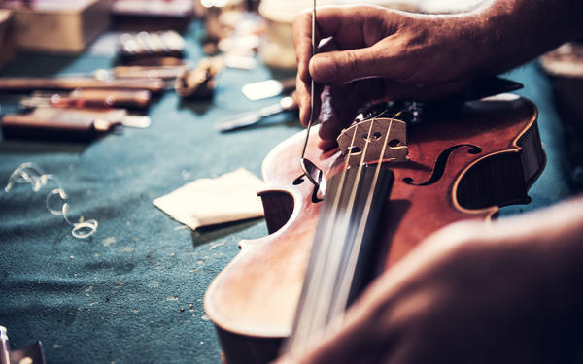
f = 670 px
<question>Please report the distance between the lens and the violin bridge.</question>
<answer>36.8 cm</answer>
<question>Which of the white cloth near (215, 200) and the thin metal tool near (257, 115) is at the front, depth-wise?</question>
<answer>the white cloth</answer>
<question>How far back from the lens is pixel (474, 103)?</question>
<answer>42.7 cm</answer>
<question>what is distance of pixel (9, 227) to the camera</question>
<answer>43.9 cm</answer>
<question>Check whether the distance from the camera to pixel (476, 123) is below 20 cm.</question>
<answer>no</answer>
